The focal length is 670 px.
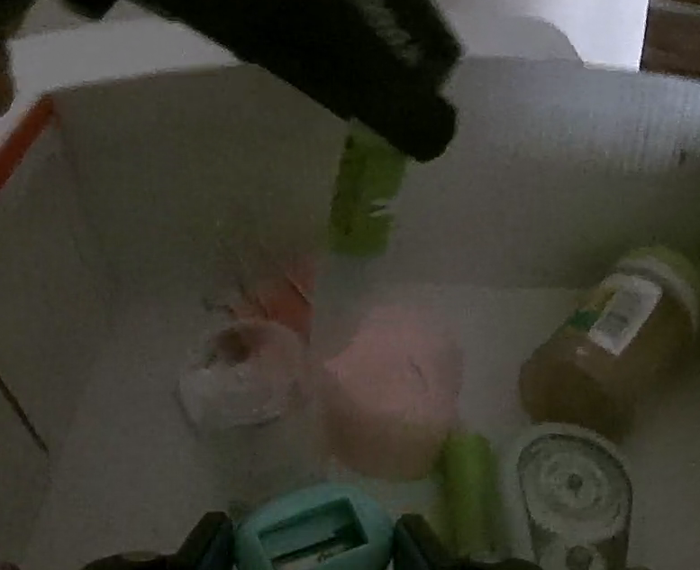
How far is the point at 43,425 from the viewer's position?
0.763ft

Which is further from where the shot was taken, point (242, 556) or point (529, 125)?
point (529, 125)

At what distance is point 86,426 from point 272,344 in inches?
4.45

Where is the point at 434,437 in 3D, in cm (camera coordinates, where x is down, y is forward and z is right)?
(5.2, 22.4, 2.9)

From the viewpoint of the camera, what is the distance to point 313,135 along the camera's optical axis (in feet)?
0.83

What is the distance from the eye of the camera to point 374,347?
9.51 inches

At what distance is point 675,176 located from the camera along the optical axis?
9.48 inches

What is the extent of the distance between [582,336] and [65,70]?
0.49 meters

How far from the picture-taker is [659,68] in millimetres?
2035

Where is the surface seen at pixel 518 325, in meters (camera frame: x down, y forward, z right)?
(0.016, 0.274, 0.070)

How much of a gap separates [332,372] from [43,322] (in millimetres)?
112

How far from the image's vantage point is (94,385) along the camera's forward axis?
265 mm

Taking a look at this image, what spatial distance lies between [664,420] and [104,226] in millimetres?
247

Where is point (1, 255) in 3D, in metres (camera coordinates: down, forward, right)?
(-0.013, 0.209, -0.119)

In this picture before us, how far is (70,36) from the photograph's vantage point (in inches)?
22.99

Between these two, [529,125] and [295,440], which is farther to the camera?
[529,125]

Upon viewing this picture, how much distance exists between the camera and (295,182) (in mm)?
267

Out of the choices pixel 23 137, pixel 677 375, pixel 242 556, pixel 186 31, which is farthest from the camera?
pixel 186 31

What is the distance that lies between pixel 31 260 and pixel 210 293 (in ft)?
0.29

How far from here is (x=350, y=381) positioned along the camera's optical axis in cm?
23.1

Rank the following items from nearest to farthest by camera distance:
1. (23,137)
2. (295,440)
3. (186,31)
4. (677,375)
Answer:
(295,440), (23,137), (677,375), (186,31)

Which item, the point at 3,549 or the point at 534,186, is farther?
the point at 534,186

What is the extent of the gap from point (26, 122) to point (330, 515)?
190 mm
